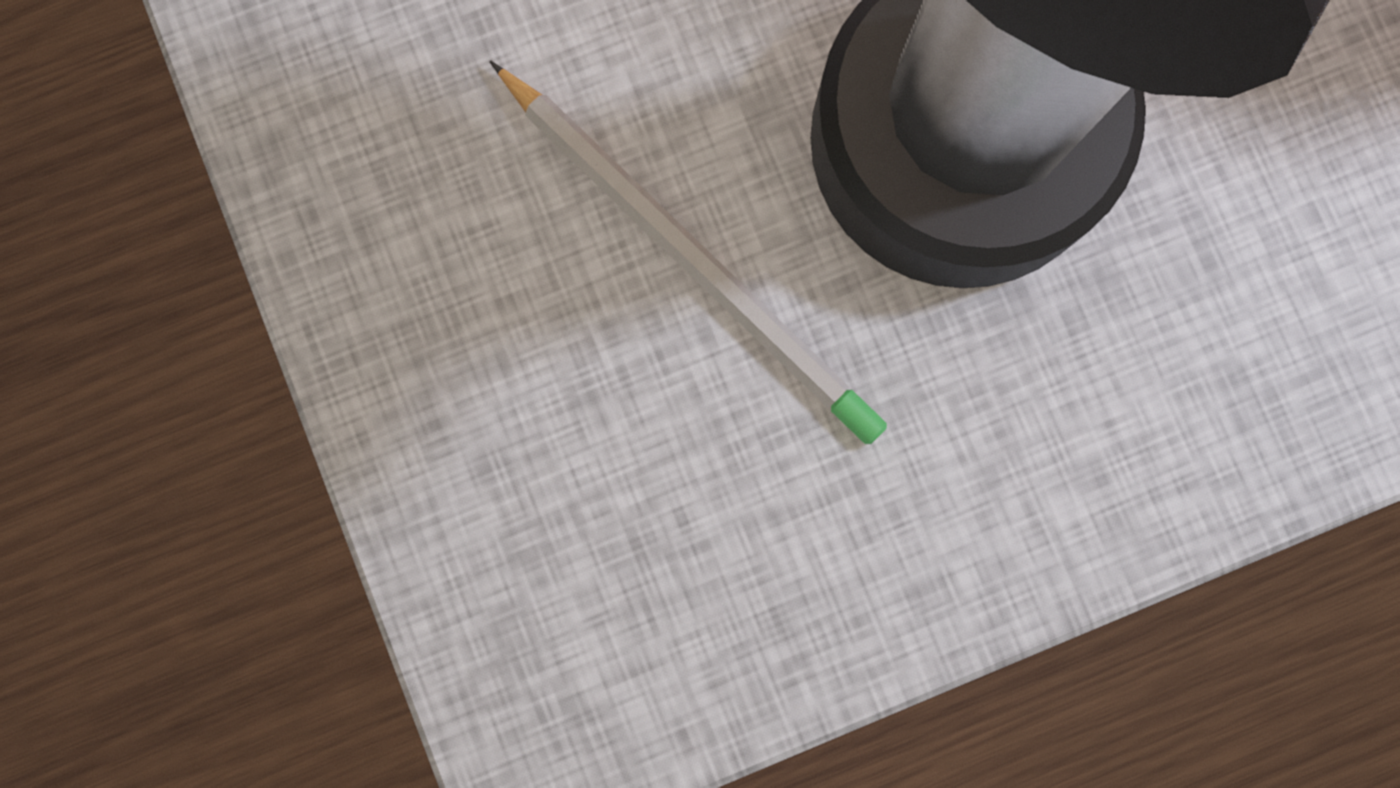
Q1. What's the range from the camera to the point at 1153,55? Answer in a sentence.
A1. The point at 1153,55 sits about 19.5 cm away.

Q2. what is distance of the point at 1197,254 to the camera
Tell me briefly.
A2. About 35.7 cm from the camera.

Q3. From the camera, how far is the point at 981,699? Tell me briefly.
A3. Estimated at 105.5 cm.

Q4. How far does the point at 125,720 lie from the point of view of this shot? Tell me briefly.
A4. Estimated at 105.3 cm.

